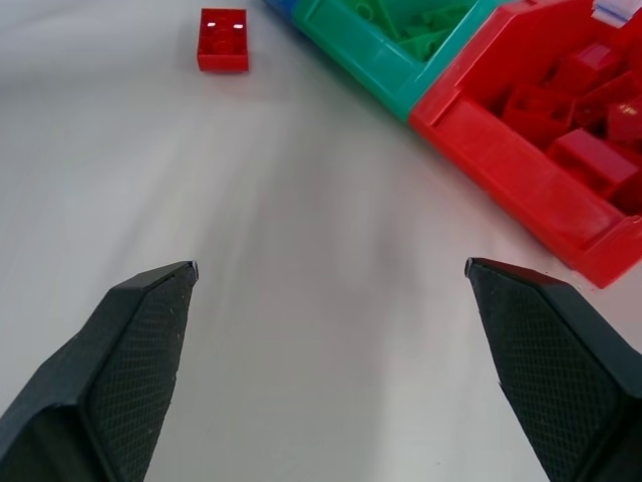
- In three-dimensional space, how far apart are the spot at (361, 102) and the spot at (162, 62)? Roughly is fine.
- About 13 cm, straight-line.
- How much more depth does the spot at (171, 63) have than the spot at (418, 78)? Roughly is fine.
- It's 5 cm deeper.
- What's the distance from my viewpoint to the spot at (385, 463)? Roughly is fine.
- It's 15 cm away.
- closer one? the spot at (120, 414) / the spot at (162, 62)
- Going with the spot at (120, 414).
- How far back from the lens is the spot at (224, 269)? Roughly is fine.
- 18 cm, roughly.
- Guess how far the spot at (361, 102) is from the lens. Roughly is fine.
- About 25 cm.
